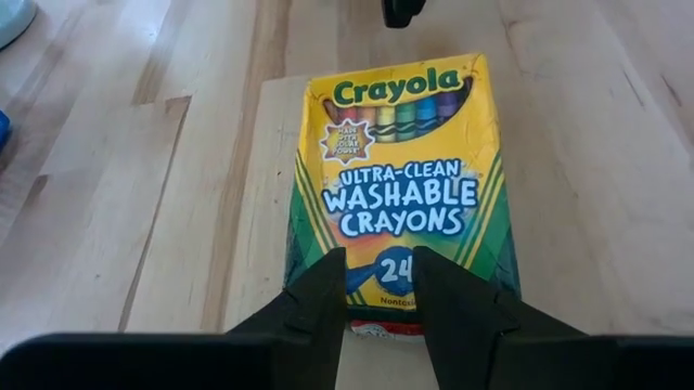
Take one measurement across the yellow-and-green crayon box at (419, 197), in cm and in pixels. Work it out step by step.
Actual span ≈ 7.3 cm
Edge pixels: (289, 215), (504, 186)
Span in the image = √((504 - 289)² + (215 - 186)²) = 217 px
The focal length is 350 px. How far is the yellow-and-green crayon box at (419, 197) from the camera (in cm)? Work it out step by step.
Distance = focal length × actual span / span in the image = 350 × 7.3 / 217 = 11.8 cm
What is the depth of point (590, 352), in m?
0.040
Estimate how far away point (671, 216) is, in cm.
12.0
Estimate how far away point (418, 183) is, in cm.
12.2
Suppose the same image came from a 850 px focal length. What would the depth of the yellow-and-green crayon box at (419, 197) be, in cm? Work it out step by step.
Distance = focal length × actual span / span in the image = 850 × 7.3 / 217 = 28.6 cm
